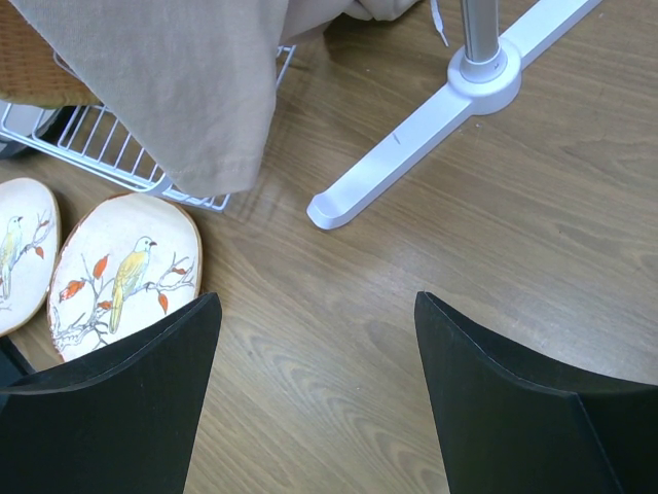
Could the gripper sweep through the whole right half of the photo and hit the part of the beige garment seen at 183,71?
=> no
If you were aiming the camera, would you swing it right or left to put the white clothes-rail stand seen at 485,71 dead centre?
=> right
